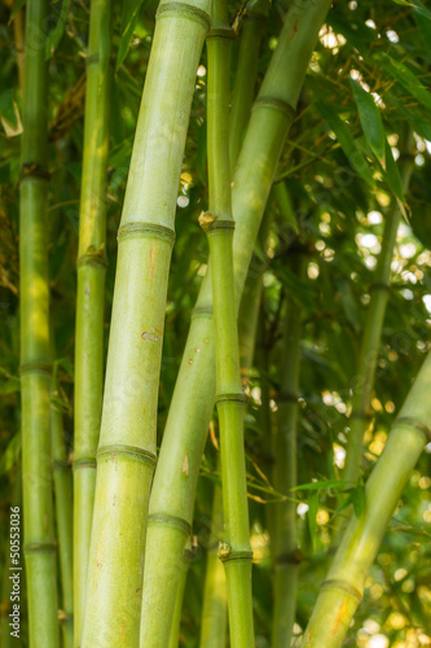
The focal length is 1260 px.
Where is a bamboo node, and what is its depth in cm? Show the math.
Location: (127, 452)
Endpoints: (97, 450), (155, 458)
Size in the image = √((155 − 97)² + (458 − 450)²) = 59 px
Real size ≈ 5.6 cm
Distance from the camera = focal length × real size / size in the image = 1260 × 5.6 / 59 = 119.6 cm
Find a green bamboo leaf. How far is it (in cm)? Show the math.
Location: (346, 140)
Endpoints: (320, 100), (373, 185)
Size in the image = √((373 − 320)² + (185 − 100)²) = 100 px
Real size ≈ 12.7 cm
Distance from the camera = focal length × real size / size in the image = 1260 × 12.7 / 100 = 160.0 cm
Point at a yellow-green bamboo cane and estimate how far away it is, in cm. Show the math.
Location: (375, 327)
Endpoints: (341, 525), (410, 132)
Size in the image = √((410 − 341)² + (525 − 132)²) = 399 px
Real size ≈ 60.2 cm
Distance from the camera = focal length × real size / size in the image = 1260 × 60.2 / 399 = 190.1 cm
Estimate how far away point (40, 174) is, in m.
1.708
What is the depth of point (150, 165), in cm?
126.3
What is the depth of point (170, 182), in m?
1.268
